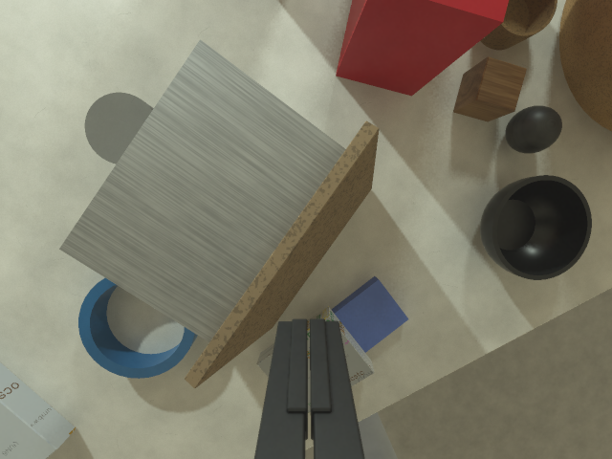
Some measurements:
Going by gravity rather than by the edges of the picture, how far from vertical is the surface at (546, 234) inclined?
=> approximately 41°
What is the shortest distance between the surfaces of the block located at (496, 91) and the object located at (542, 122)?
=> approximately 0.4 inches
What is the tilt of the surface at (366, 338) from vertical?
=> approximately 90°
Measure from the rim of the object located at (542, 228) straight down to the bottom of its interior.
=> approximately 1.4 inches
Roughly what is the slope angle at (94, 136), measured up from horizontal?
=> approximately 0°
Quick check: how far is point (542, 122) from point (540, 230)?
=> approximately 4.1 inches
